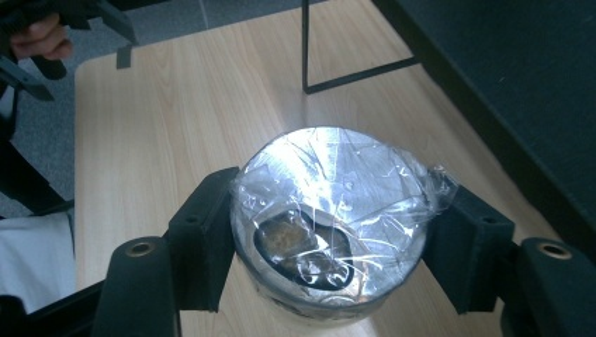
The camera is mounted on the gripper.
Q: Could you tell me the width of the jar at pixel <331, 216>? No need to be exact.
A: ~5cm
